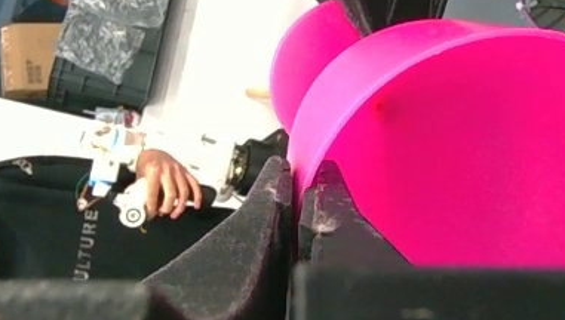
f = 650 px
What distance separates the spot at (301, 68) from the spot at (30, 3)?
A. 268.2 centimeters
B. 393.1 centimeters
C. 844.5 centimeters
D. 576.2 centimeters
A.

What distance separates the spot at (509, 108) from the spot at (516, 42)?
A. 2.5 centimeters
B. 11.0 centimeters
C. 5.2 centimeters
D. 1.2 centimeters
A.

What distance separates the spot at (224, 191) from the spot at (515, 217)?
A. 151.7 centimeters
B. 100.2 centimeters
B.

Of the two, the spot at (509, 108) and the spot at (301, 68), which one is farther back?
A. the spot at (509, 108)
B. the spot at (301, 68)
B.

